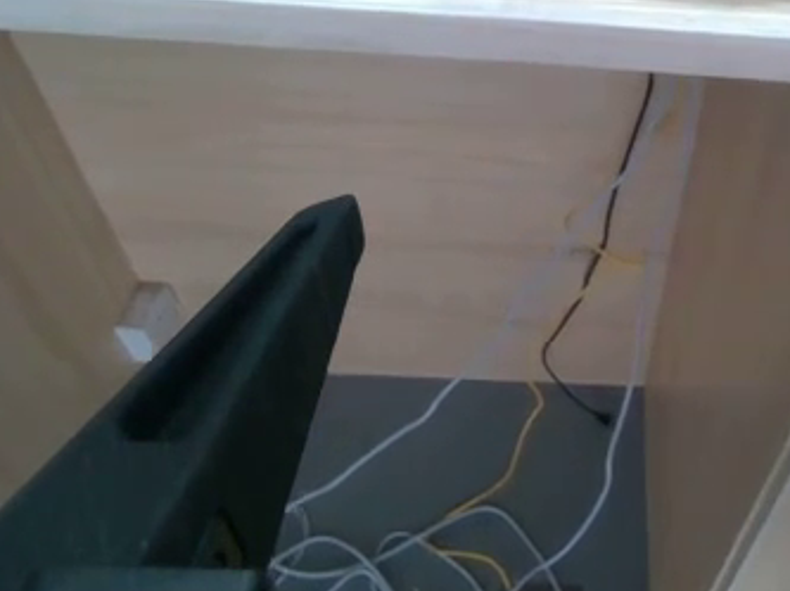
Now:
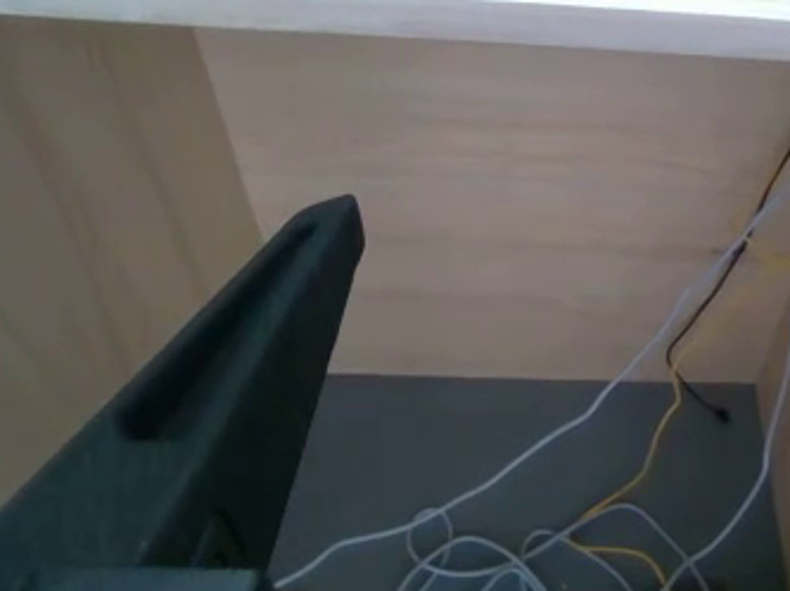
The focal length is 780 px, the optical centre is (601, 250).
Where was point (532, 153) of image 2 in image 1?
[363, 147]
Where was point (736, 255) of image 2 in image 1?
[597, 254]
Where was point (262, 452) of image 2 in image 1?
on the gripper
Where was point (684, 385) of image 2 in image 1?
[558, 387]
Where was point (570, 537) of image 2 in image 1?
[428, 540]
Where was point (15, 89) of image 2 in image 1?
out of view
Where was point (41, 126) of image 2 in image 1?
out of view
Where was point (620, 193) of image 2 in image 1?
[461, 189]
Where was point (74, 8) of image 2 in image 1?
out of view
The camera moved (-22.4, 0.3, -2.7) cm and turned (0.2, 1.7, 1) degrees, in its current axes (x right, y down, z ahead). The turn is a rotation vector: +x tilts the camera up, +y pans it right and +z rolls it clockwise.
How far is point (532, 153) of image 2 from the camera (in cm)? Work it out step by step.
In image 1: (363, 147)
Lens distortion: small
Corrected for the turn = (363, 147) rotated by (-0.2, -1.7, -1) degrees = (336, 153)
Parallax in x = 336 - 532 = -196 px
Pixels from centre = 336 - 601 = -265 px
Depth = (focal length · move right - pixels from centre · move ahead) / parallax = (780 · (-22.4) - (-265) · (-2.7)) / (-196) = (-17472 - 715.5) / (-196) = -18187.5 / (-196) = 92.8 cm
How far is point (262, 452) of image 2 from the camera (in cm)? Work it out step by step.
In image 1: it moves with the camera, so can't triangulate
Depth by eye ≈ 9.2 cm
